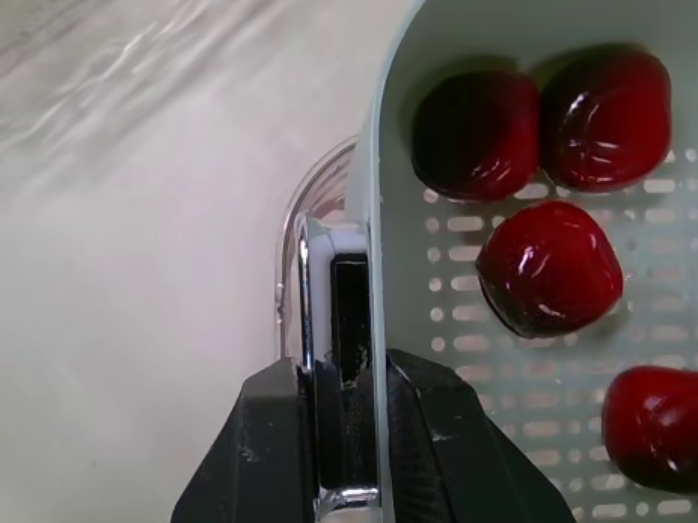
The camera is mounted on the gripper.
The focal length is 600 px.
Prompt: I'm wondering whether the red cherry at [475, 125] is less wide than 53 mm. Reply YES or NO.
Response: YES

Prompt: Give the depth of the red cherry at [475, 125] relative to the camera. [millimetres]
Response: About 121 mm from the camera.

